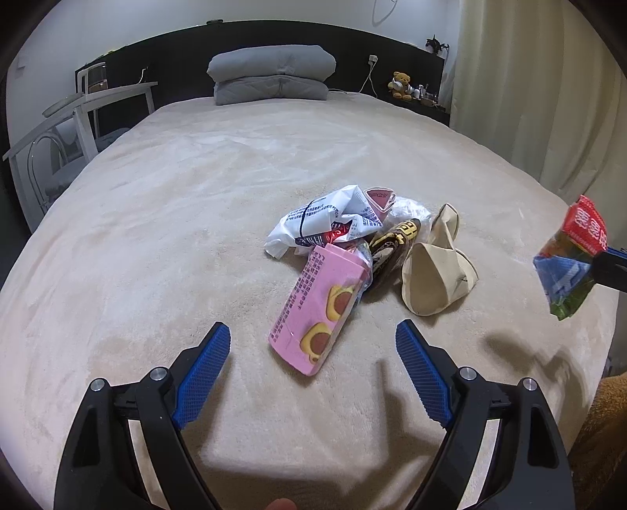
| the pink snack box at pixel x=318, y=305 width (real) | 3 centimeters |
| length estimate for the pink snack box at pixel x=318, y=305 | 6 centimeters |
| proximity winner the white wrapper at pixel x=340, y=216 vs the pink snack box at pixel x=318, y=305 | the pink snack box |
